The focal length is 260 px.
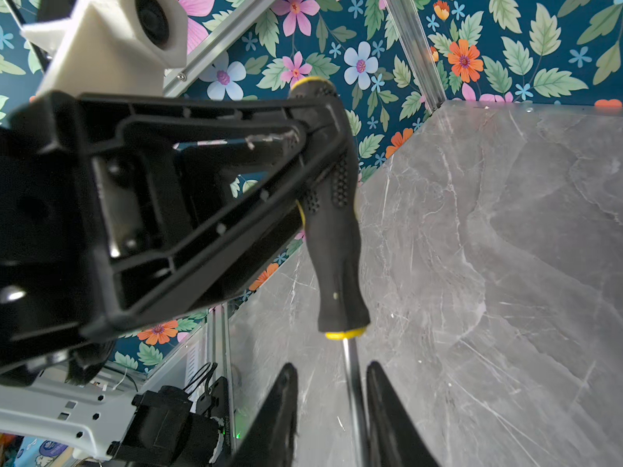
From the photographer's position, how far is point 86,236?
0.272 ft

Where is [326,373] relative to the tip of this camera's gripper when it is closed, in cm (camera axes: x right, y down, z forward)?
(1.9, 14.4, 29.5)

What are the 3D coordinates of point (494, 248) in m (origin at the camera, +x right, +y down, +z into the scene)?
(0.243, 0.019, 0.332)

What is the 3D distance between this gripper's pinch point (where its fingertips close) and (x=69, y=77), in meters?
0.145

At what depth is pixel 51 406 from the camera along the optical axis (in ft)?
1.064

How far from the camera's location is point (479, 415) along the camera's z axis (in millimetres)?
253

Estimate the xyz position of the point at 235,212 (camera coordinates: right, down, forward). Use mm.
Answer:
(-24, -6, 84)

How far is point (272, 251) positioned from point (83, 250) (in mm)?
57

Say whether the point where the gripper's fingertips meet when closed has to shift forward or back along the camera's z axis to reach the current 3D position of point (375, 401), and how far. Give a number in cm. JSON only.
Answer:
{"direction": "back", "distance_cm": 2.2}

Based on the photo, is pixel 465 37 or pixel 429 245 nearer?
pixel 429 245

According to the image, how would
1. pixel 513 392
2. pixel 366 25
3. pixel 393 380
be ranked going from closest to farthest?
1. pixel 513 392
2. pixel 393 380
3. pixel 366 25

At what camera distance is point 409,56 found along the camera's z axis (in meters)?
0.603

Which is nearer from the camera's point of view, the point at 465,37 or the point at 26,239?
the point at 26,239

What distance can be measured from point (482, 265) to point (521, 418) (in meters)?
0.159

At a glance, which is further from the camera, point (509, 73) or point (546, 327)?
point (509, 73)

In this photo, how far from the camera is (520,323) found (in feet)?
0.885

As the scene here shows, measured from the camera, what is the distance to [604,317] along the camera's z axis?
230mm

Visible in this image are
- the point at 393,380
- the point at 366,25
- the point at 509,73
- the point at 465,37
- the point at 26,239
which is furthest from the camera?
the point at 366,25

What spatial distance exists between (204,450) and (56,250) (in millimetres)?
441

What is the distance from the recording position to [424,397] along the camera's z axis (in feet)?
0.958

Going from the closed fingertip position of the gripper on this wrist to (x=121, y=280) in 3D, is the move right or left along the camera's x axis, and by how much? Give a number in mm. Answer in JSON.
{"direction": "left", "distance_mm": 60}

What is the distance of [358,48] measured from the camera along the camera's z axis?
57.0cm

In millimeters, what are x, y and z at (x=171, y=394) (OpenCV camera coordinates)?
(-197, 213, 392)

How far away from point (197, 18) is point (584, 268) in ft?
2.215

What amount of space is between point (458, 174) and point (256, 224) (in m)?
0.466

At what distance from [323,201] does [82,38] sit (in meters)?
0.117

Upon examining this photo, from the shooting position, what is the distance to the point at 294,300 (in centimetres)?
53.3
